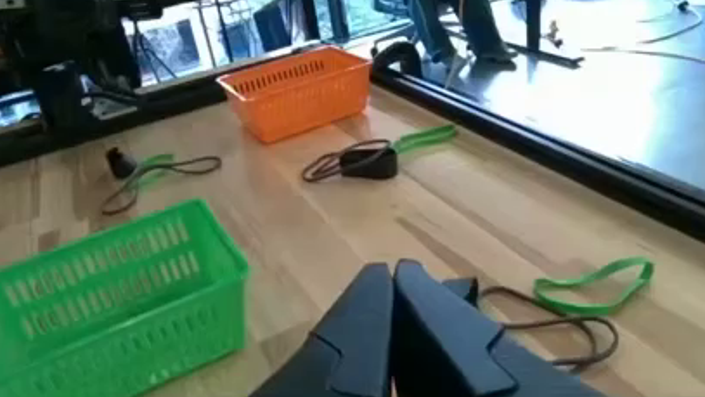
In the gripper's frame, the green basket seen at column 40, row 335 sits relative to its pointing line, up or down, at 16.1 cm down.
